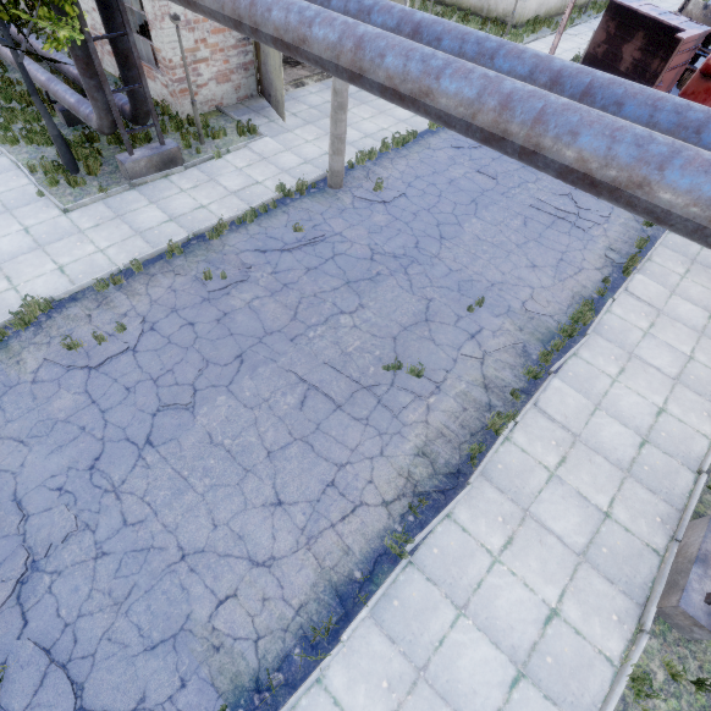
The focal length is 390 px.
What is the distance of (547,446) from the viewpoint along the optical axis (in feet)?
24.7

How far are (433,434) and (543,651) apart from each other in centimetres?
353

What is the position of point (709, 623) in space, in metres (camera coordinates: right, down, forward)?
(4.87, 3.70, 5.42)

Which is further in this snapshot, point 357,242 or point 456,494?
point 357,242

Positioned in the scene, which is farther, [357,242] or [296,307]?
[357,242]

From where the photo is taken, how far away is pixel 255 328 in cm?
866

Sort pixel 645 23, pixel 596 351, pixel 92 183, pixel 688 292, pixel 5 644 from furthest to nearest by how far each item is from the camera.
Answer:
pixel 645 23 > pixel 92 183 > pixel 688 292 > pixel 596 351 > pixel 5 644

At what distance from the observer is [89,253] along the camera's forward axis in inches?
379

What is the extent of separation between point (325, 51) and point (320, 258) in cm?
573

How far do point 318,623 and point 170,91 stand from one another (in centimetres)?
1660

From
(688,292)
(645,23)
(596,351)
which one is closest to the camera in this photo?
(596,351)

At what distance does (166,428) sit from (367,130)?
13149mm

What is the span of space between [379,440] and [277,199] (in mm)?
8112

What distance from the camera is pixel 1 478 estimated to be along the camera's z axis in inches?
246

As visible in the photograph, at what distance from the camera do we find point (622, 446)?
7.67m

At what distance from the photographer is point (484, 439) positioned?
7496mm

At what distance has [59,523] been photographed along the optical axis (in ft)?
19.3

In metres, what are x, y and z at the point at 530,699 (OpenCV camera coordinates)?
(2.35, 4.62, 5.20)

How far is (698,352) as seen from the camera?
9386 millimetres

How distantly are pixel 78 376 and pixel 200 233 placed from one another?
4856 millimetres

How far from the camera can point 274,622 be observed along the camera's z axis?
17.8ft

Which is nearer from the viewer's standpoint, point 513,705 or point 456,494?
point 513,705

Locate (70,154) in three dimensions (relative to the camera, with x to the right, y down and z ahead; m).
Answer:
(-8.25, -5.79, 11.24)
